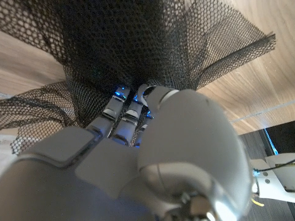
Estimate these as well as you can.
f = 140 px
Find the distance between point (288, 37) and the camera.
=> 22.6 cm
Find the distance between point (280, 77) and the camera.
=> 31.4 cm
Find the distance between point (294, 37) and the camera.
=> 22.7 cm
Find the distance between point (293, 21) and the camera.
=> 20.1 cm
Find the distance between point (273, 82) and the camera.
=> 32.7 cm
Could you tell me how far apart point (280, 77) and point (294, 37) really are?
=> 11.5 cm
